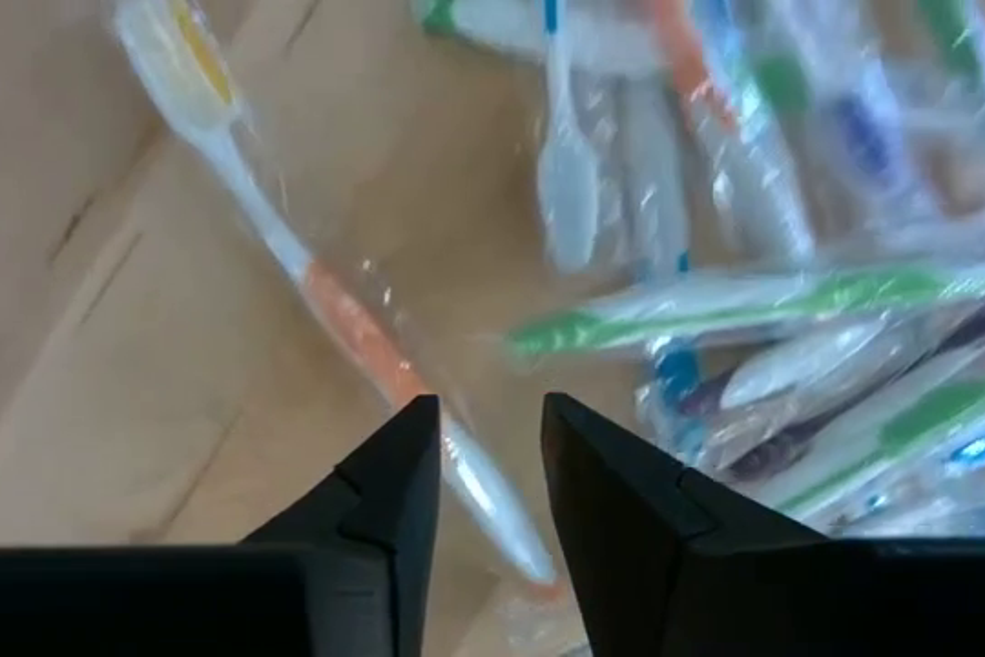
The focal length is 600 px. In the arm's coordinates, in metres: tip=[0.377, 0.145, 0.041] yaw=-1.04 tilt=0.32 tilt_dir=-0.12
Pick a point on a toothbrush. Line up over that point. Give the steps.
Toothbrush: at (168, 44)
Spot straight below the gripper: (454, 377)
Error right in the picture ≈ -0.065 m
Error up in the picture ≈ 0.075 m
Picture right, in the arm's axes = (cos(yaw), sin(yaw)) = (cos(-1.04), sin(-1.04)) = (0.506, -0.862)
Picture up, in the arm's axes = (-sin(yaw), cos(yaw)) = (0.862, 0.506)
Move = error right · picture right + error up · picture up = -0.065 · (0.506, -0.862) + 0.075 · (0.862, 0.506) = (0.032, 0.094) m
New position = tip + move = (0.377, 0.145) + (0.032, 0.094) = (0.409, 0.239) m
Length of the move = √(0.032² + 0.094²) = 0.099 m
Lined up to begin with (within 0.02 m)? 0.099 ≥ 0.02, so no
